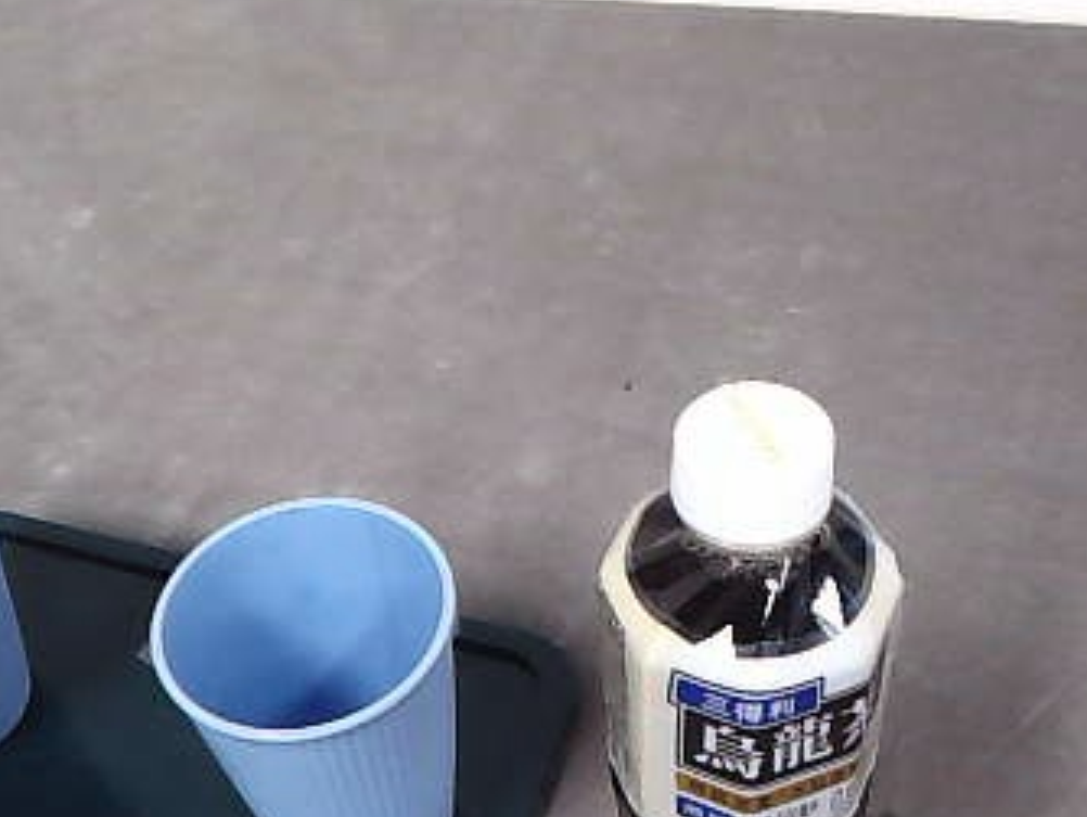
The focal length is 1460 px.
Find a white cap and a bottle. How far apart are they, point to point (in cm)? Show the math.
White cap: at (753, 463), depth ≈ 27.8 cm
Bottle: at (753, 584), depth ≈ 28.9 cm
Gap across the image ≈ 2.4 cm
Depth gap = 28.9 - 27.8 = 1.1 cm
Total distance = √(gap across the image² + depth gap²) = √(2.4² + 1.1²) = 2.6 cm
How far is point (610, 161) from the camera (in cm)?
68.7
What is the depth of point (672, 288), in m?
0.62
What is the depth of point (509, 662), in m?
0.50
